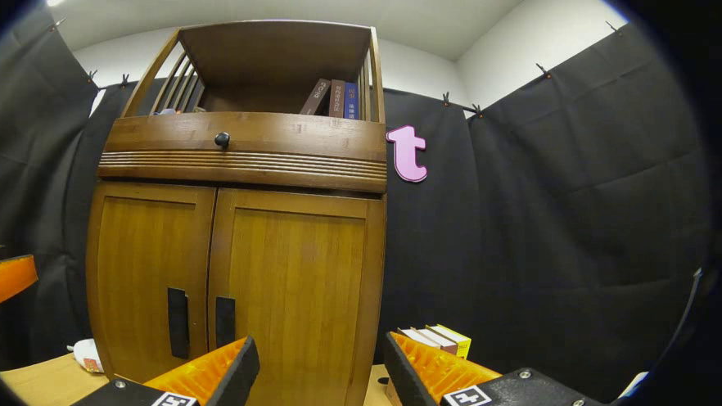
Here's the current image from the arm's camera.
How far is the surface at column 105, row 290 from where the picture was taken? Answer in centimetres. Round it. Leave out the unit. 29
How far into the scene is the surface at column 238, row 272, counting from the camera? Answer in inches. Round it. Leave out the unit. 14
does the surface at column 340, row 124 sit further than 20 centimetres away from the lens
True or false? True.
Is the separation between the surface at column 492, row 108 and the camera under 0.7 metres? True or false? False.
